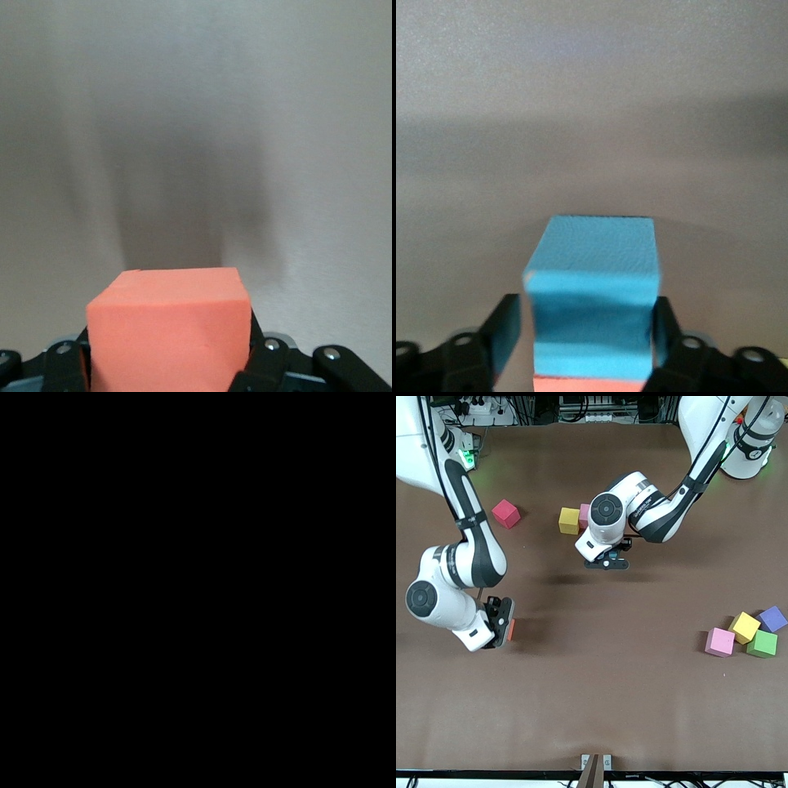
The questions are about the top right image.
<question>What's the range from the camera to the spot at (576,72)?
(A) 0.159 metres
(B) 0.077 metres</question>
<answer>(A) 0.159 metres</answer>
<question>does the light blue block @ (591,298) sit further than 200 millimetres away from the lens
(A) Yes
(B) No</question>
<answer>(B) No</answer>
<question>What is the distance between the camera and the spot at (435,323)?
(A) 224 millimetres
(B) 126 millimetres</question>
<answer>(A) 224 millimetres</answer>
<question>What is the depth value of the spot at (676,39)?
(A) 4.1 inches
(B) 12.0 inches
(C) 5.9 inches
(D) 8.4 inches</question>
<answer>(C) 5.9 inches</answer>
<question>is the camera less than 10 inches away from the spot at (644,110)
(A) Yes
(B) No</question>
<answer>(A) Yes</answer>
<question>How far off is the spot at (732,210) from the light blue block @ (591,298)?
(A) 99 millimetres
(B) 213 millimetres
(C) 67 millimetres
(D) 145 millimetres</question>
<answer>(A) 99 millimetres</answer>
